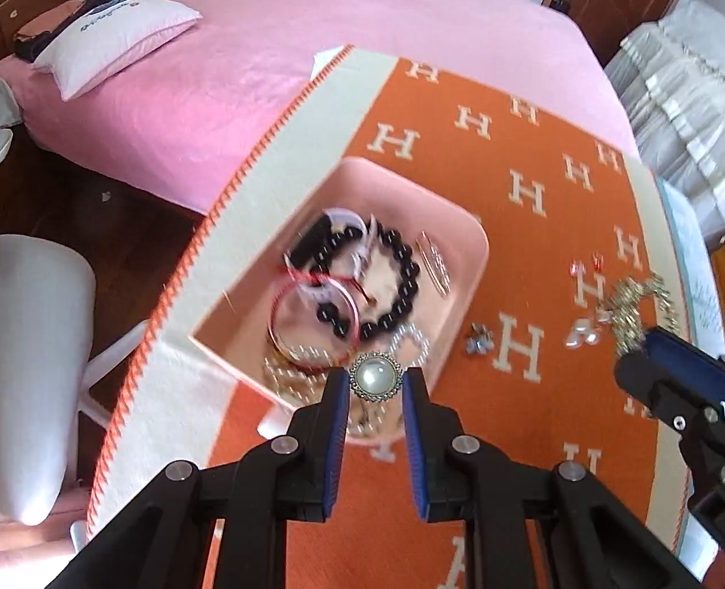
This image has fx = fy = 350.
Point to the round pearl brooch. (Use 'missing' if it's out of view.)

(x=375, y=374)

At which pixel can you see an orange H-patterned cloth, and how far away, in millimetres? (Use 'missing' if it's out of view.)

(x=536, y=162), 360 mm

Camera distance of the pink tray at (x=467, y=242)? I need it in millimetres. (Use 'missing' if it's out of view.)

259

